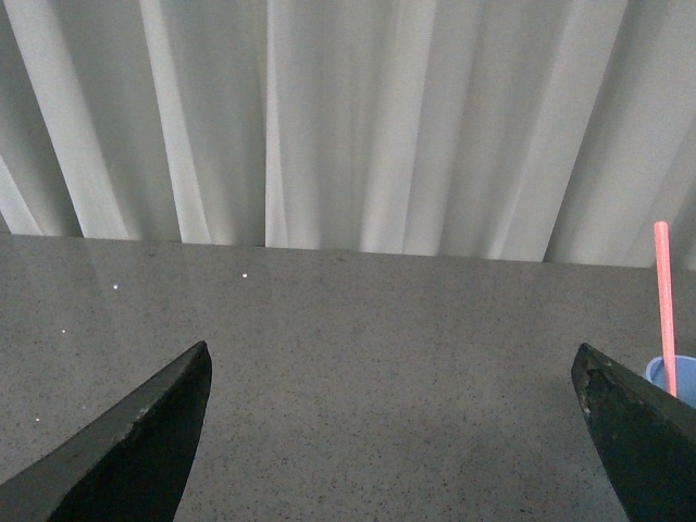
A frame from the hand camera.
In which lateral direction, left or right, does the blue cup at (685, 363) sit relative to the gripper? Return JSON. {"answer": "right"}
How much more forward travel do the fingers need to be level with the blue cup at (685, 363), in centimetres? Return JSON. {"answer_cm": 18.6}
